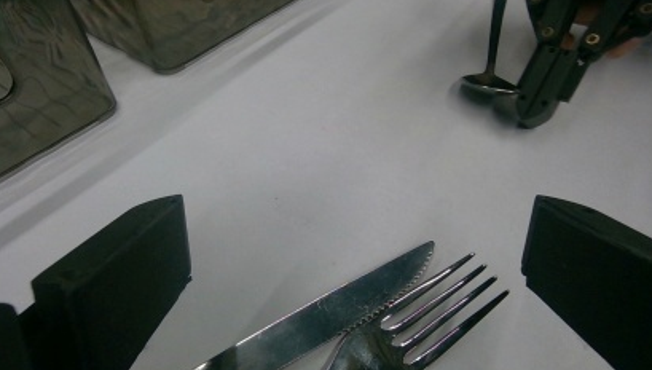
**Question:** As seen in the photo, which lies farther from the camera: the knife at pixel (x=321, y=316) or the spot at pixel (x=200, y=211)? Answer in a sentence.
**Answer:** In terms of distance to the camera, between the knife at pixel (x=321, y=316) and the spot at pixel (x=200, y=211) the larger belongs to the spot at pixel (x=200, y=211).

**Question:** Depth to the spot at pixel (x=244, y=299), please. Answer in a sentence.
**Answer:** Looking through the camera, the spot at pixel (x=244, y=299) is about 12.8 cm away.

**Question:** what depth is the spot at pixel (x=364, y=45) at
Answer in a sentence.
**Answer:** Relative to the camera, the spot at pixel (x=364, y=45) sits at a depth of 24.0 cm.

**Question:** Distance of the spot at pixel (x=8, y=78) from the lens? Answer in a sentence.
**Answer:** Measured from the camera, the spot at pixel (x=8, y=78) is 13.2 cm away.

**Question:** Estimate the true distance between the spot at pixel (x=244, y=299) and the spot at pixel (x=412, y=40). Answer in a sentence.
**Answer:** Measured in 3D, the distance from the spot at pixel (x=244, y=299) to the spot at pixel (x=412, y=40) is 21.4 cm.

